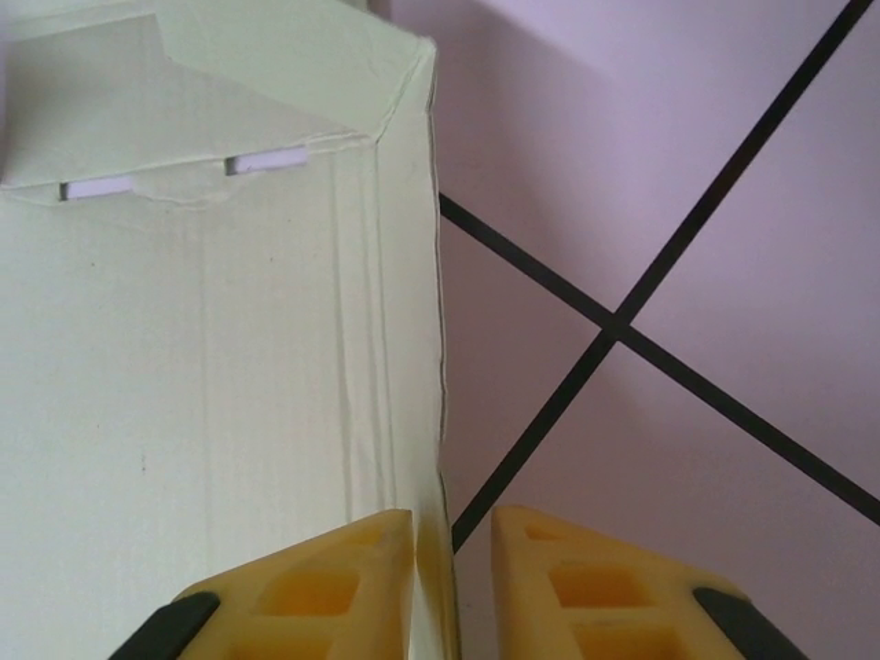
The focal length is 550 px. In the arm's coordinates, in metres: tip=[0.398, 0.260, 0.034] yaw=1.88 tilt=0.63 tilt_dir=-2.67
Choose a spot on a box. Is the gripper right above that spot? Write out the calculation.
Box: pixel (208, 345)
Going straight down, the gripper lands at: (463, 515)
Error right in the picture ≈ -0.058 m
Error up in the picture ≈ 0.038 m
Picture right, in the arm's axes = (cos(yaw), sin(yaw)) = (cos(1.88), sin(1.88)) = (-0.304, 0.953)
Picture up, in the arm's axes = (-sin(yaw), cos(yaw)) = (-0.953, -0.304)
Move = error right · picture right + error up · picture up = -0.058 · (-0.304, 0.953) + 0.038 · (-0.953, -0.304) = (-0.019, -0.067) m
Goal = tip + move = (0.398, 0.260) + (-0.019, -0.067) = (0.379, 0.193) m
Distance to move = √((-0.019)² + (-0.067)²) = 0.070 m
Lined up (within 0.02 m)? 0.070 ≥ 0.02, so no
